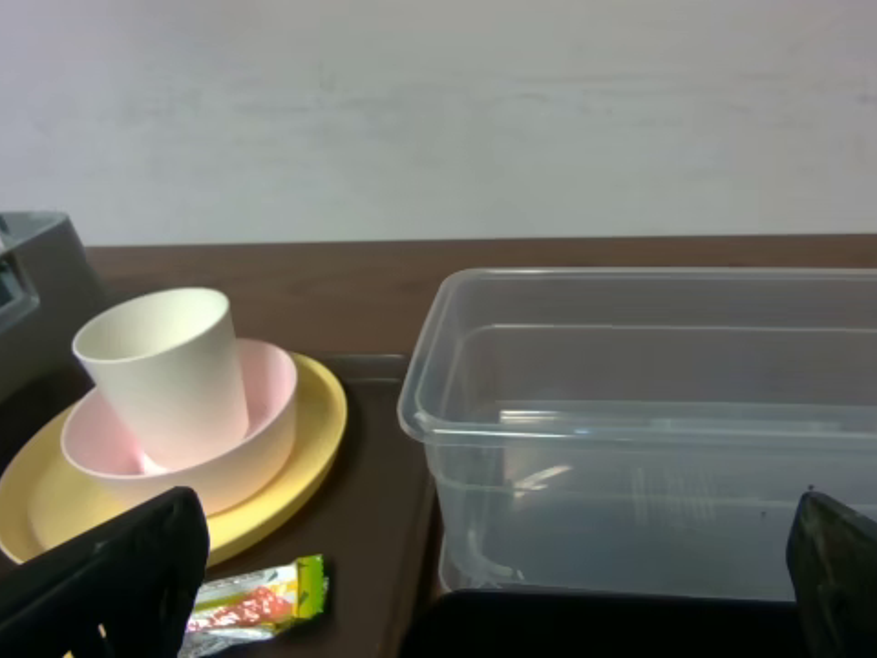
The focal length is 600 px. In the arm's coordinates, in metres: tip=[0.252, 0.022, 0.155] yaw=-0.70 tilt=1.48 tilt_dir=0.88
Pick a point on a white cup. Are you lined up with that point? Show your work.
White cup: pixel (169, 392)
Where the gripper would land if lowered vertically: below the image
Gap right in the image ≈ -0.172 m
Gap up in the image ≈ 0.177 m
Image right, in the arm's axes = (cos(yaw), sin(yaw)) = (cos(-0.70), sin(-0.70)) = (0.765, -0.644)
Image up, in the arm's axes = (-sin(yaw), cos(yaw)) = (0.644, 0.765)
Move = gap right × image right + gap up × image up = -0.172 × (0.765, -0.644) + 0.177 × (0.644, 0.765) = (-0.018, 0.246) m
Target = tip + move = (0.252, 0.022) + (-0.018, 0.246) = (0.234, 0.268) m
Distance to move = √((-0.018)² + 0.246²) = 0.247 m
Lined up (within 0.02 m)? 0.247 ≥ 0.02, so no
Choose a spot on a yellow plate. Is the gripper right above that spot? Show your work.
Yellow plate: pixel (50, 503)
Where the gripper would land if lowered vertically: below the image
Gap right in the image ≈ -0.251 m
Gap up in the image ≈ 0.160 m
Image right, in the arm's axes = (cos(yaw), sin(yaw)) = (cos(-0.70), sin(-0.70)) = (0.765, -0.644)
Image up, in the arm's axes = (-sin(yaw), cos(yaw)) = (0.644, 0.765)
Move = gap right × image right + gap up × image up = -0.251 × (0.765, -0.644) + 0.160 × (0.644, 0.765) = (-0.089, 0.284) m
Target = tip + move = (0.252, 0.022) + (-0.089, 0.284) = (0.163, 0.306) m
Distance to move = √((-0.089)² + 0.284²) = 0.298 m
Lined up (within 0.02 m)? 0.298 ≥ 0.02, so no
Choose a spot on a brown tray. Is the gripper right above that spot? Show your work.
Brown tray: pixel (362, 521)
Where the gripper would land if lowered vertically: below the image
Gap right in the image ≈ -0.082 m
Gap up in the image ≈ 0.150 m
Image right, in the arm's axes = (cos(yaw), sin(yaw)) = (cos(-0.70), sin(-0.70)) = (0.765, -0.644)
Image up, in the arm's axes = (-sin(yaw), cos(yaw)) = (0.644, 0.765)
Move = gap right × image right + gap up × image up = -0.082 × (0.765, -0.644) + 0.150 × (0.644, 0.765) = (0.034, 0.168) m
Target = tip + move = (0.252, 0.022) + (0.034, 0.168) = (0.286, 0.190) m
Distance to move = √(0.034² + 0.168²) = 0.171 m
Lined up (within 0.02 m)? 0.171 ≥ 0.02, so no
